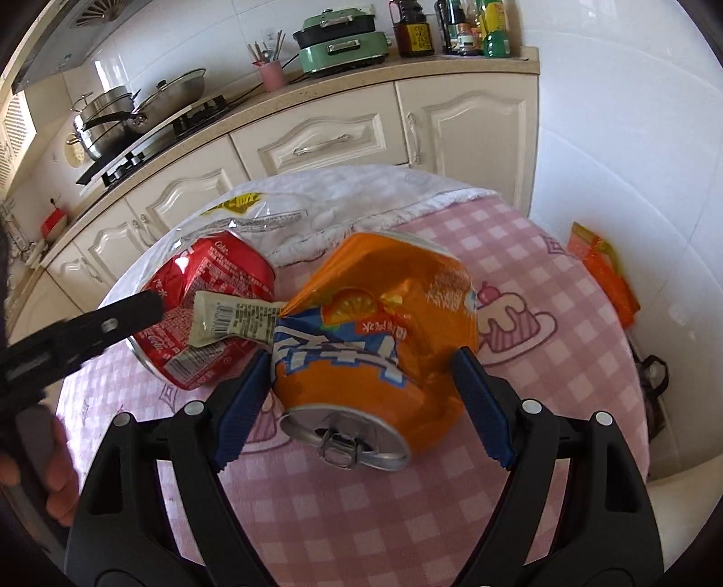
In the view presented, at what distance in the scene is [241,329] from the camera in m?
0.138

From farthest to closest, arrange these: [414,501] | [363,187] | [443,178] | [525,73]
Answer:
[525,73], [363,187], [443,178], [414,501]

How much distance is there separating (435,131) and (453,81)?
14.3cm

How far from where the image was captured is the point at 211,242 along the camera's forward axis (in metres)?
0.158

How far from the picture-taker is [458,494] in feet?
0.284

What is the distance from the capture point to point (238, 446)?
0.070m

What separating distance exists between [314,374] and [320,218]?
17.7cm

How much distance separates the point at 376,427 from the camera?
8.3 cm

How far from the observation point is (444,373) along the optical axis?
0.107 m

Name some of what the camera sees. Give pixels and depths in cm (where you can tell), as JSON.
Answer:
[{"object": "red can", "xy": [235, 269], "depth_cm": 15.6}, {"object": "orange packet", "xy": [606, 275]}, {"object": "crushed orange soda can", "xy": [379, 342], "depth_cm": 10.0}, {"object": "wrapper", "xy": [230, 318], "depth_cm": 13.7}]

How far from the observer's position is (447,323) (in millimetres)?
113

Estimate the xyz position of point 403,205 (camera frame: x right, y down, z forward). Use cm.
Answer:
(3.4, -6.2, 23.0)

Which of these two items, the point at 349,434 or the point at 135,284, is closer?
the point at 349,434

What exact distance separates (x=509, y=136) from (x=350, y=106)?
44.9 cm

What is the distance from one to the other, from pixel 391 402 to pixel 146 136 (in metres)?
0.954

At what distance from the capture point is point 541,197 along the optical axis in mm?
732

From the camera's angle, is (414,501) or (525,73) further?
(525,73)

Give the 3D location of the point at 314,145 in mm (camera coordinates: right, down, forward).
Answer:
(-117, -319, 610)
